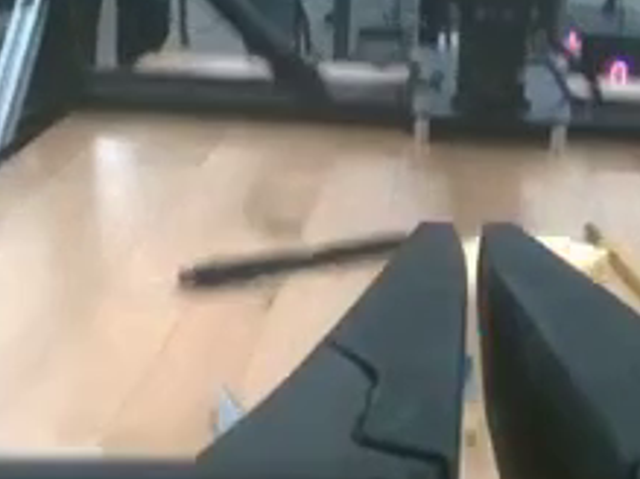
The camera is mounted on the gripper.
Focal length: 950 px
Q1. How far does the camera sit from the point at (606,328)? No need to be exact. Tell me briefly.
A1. The depth is 0.08 m.

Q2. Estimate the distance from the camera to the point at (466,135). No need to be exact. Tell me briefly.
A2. 0.75 m, roughly.

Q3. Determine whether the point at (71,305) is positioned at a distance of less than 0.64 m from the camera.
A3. yes

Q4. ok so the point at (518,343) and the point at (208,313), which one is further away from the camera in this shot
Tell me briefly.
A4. The point at (208,313), I'd say.

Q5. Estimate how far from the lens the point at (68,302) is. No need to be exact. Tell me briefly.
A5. I'd estimate 0.51 m.

